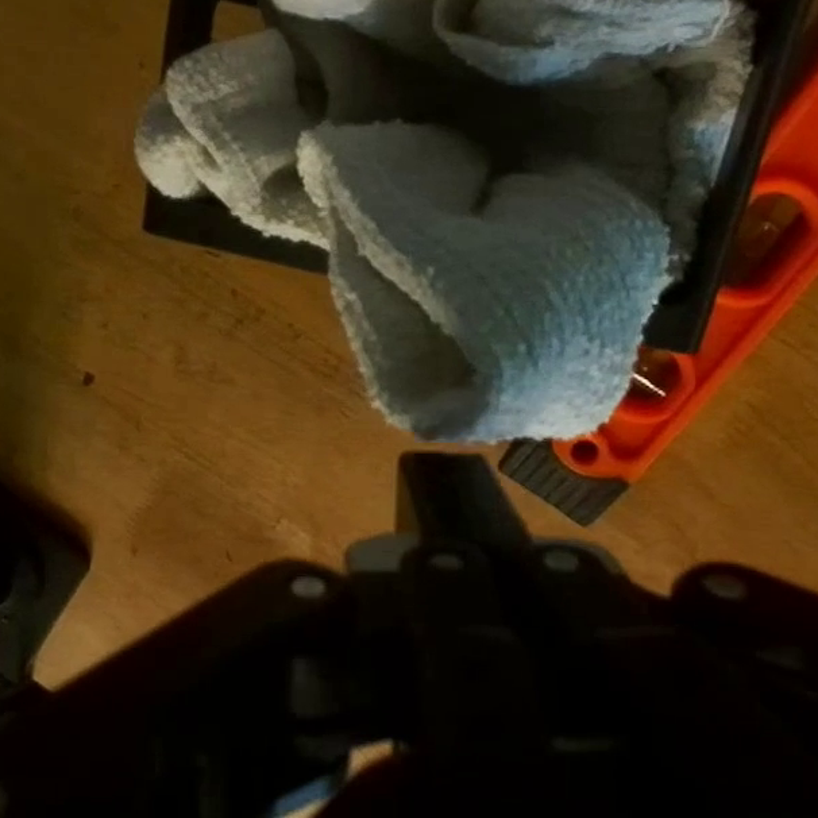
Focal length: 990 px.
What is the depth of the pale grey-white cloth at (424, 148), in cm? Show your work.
Real size ≈ 12.1 cm
Edge pixels: (164, 83), (695, 217)
Size in pixels = √((695 − 164)² + (217 − 83)²) = 548 px
Distance = focal length × real size ÷ size in pixels = 990 × 12.1 ÷ 548 = 21.9 cm
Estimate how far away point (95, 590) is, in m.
0.451
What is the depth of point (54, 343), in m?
0.418
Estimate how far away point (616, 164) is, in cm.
22.4
